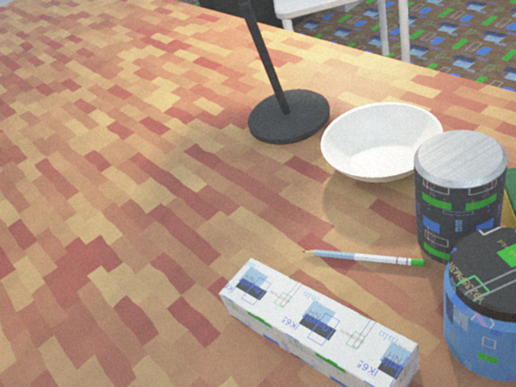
Q1. Nearer to camera: the bowl at (378, 140), or the box at (320, 330)?
A1. The box

Q2. Nearer to camera: the point at (141, 75), or the can at (457, 189)?
A2. The can at (457, 189)

Q3. Nearer to camera: the point at (484, 270), or the point at (388, 235)?
A3. The point at (484, 270)

